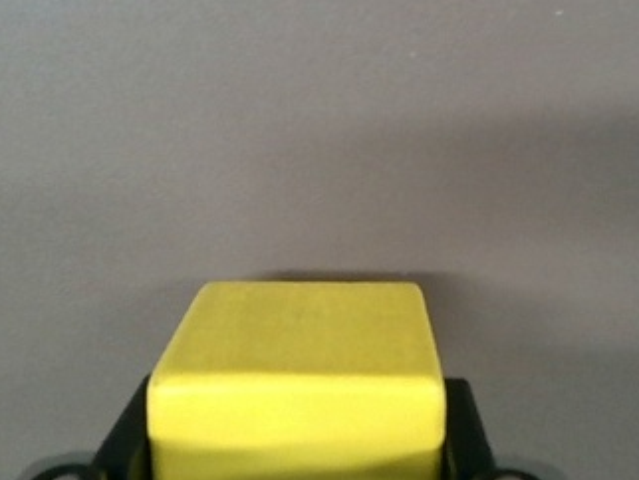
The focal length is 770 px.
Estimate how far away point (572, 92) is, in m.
0.179
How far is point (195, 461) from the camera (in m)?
0.134
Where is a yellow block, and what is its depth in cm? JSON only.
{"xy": [298, 395], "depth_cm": 13.3}
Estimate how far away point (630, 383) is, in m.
0.190
